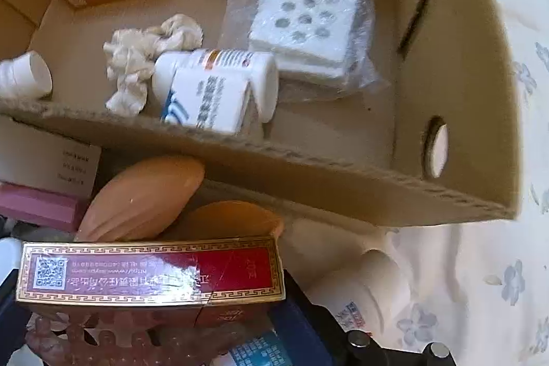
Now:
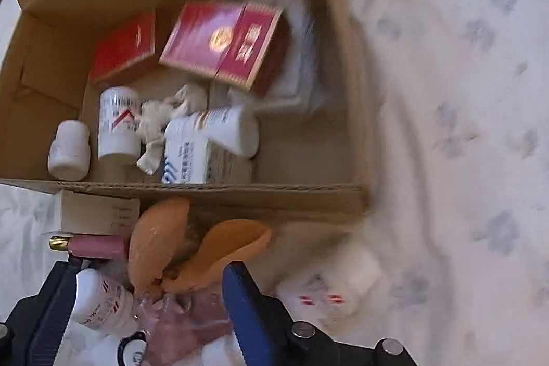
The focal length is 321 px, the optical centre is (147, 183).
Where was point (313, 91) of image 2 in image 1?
[360, 67]
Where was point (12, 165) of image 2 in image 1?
out of view
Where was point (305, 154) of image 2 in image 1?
[332, 139]
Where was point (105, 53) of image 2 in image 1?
out of view
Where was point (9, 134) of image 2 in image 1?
out of view
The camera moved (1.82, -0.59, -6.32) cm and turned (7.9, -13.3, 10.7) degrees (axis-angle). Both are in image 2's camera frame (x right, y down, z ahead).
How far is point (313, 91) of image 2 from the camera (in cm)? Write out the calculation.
Same point in image 1: (360, 67)
Lens distortion: too large to triangulate
Estimated depth ≈ 16.3 cm
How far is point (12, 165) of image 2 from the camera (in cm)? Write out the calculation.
Same point in image 1: out of view, so can't triangulate
Estimated depth ≈ 28.1 cm
